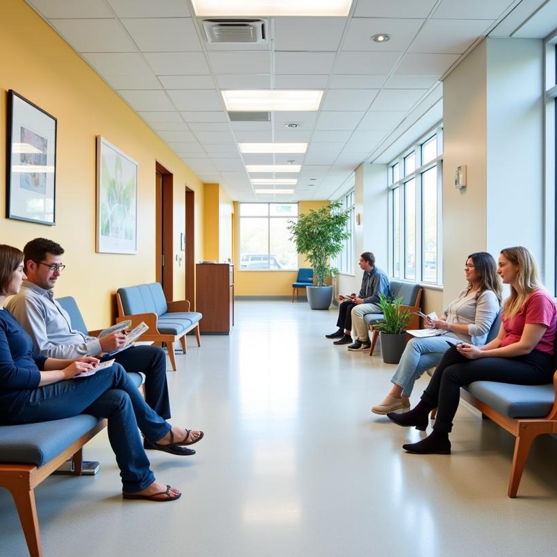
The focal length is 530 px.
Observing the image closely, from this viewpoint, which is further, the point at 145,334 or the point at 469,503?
the point at 145,334

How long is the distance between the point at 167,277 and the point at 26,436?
632cm

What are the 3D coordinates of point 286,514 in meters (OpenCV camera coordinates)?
(0.04, 1.03, 2.31)

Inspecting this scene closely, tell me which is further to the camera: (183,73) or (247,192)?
(247,192)

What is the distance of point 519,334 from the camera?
3.00 m

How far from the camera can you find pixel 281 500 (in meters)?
2.44

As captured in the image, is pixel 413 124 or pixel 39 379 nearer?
pixel 39 379

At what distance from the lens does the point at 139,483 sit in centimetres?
242

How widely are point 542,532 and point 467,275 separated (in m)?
1.91

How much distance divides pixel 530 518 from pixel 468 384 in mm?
842

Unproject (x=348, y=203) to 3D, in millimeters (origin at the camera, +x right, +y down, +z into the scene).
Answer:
(1727, -1864, 12903)

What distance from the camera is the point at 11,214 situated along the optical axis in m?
3.11

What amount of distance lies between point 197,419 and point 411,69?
11.3 ft

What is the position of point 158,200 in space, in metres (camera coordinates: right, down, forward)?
(-1.85, -1.20, 8.06)

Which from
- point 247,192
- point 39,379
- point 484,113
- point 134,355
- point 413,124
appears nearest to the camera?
point 39,379

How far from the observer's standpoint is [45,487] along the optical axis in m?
2.58

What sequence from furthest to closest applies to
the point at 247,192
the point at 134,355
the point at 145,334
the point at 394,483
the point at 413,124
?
the point at 247,192, the point at 413,124, the point at 145,334, the point at 134,355, the point at 394,483

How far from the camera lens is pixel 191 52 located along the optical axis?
4191 mm

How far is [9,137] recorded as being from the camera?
10.1ft

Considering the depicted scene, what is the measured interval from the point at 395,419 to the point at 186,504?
160 centimetres

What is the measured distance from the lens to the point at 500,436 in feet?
11.1

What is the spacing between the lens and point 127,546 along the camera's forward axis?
6.70 ft

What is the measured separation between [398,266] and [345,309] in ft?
5.48
